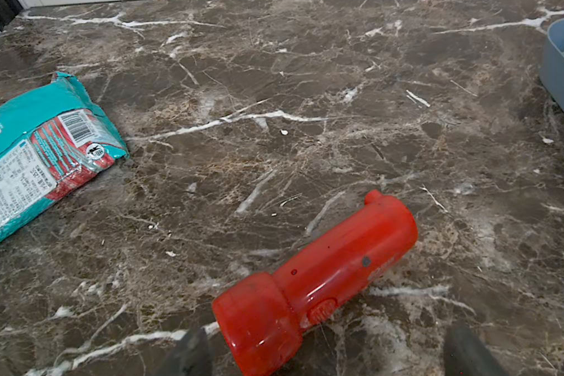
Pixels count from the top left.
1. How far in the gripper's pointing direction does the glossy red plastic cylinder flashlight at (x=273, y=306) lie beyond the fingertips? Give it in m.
0.069 m
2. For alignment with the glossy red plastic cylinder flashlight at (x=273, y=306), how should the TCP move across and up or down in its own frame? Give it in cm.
left 2.7 cm, down 6.7 cm
